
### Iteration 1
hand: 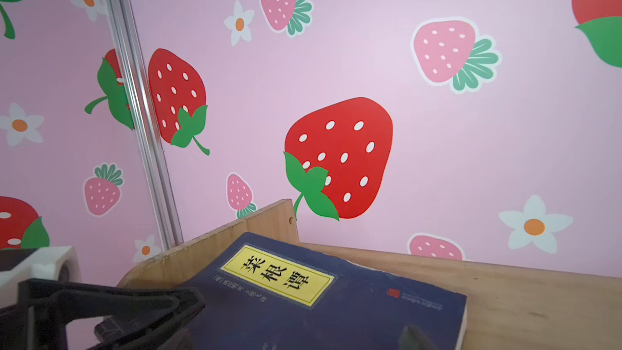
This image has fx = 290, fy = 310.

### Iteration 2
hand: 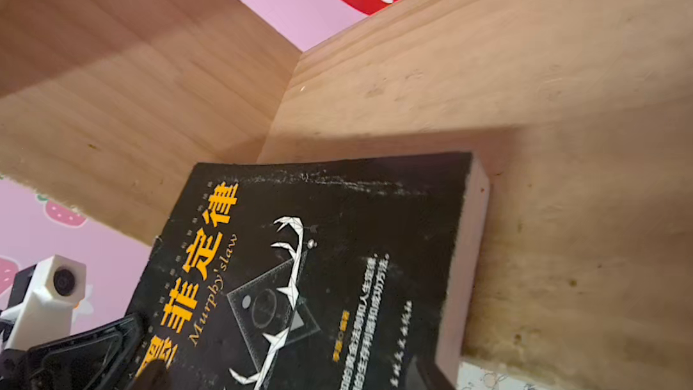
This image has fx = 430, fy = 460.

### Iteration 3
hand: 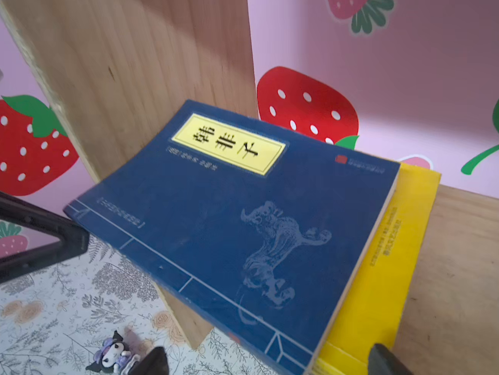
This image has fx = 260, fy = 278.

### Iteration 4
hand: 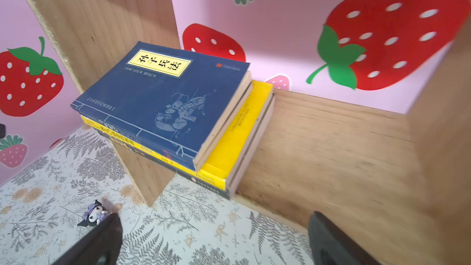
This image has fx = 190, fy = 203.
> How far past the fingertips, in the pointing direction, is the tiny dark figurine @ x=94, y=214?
I'd say 20.2cm.
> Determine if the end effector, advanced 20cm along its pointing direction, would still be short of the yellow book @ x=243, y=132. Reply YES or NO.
NO
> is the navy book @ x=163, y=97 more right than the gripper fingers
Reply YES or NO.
NO
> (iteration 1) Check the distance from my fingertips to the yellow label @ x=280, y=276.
12.3cm in a straight line.
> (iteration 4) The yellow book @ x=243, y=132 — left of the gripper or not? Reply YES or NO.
NO
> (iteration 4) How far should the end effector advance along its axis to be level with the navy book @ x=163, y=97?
The navy book @ x=163, y=97 is 13.9cm ahead.
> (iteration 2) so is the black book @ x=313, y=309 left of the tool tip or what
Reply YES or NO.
NO
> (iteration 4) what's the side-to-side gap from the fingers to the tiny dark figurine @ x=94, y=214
Roughly 24.0cm left.
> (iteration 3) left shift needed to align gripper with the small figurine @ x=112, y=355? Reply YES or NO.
YES
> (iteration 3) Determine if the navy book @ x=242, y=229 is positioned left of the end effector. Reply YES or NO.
YES
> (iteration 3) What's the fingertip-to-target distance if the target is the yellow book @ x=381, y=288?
About 6.3cm from the yellow book @ x=381, y=288.
